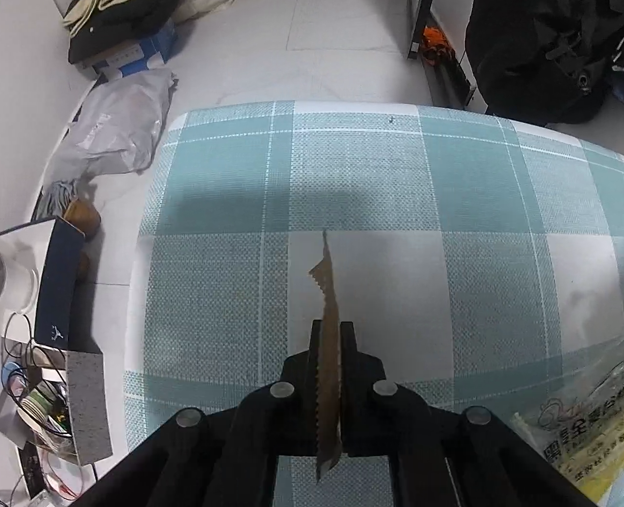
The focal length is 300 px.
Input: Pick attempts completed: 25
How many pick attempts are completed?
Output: 25 pick attempts
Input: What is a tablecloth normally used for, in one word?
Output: Covering
Input: How far off is the point at (490, 150) from whoever took this picture? (Unit: inches) Return JSON.
Output: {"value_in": 5.9}
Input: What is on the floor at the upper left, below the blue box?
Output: It is a grey plastic bag.
Input: How far does the camera sit from the checked tablecloth seen at (476, 198)? (Unit: inches) Return JSON.
Output: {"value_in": 5.5}
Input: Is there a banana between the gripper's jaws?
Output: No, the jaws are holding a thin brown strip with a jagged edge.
